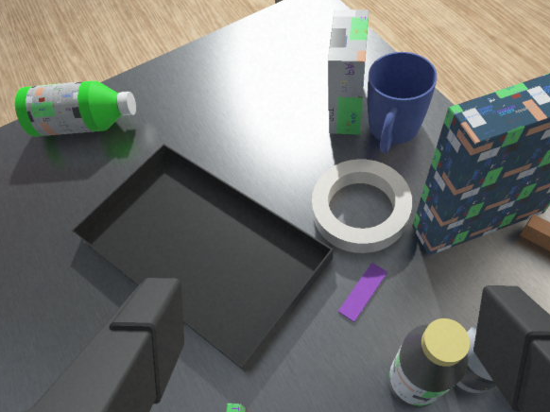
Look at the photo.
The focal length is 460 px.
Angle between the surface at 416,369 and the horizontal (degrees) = 68
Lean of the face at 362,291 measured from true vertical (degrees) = 90
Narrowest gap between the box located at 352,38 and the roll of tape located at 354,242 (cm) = 6
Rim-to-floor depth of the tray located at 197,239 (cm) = 2
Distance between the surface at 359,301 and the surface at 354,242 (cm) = 6
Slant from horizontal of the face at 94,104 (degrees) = 52
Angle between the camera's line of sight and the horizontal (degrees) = 58
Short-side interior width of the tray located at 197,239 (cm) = 15
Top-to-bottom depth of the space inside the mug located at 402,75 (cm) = 8
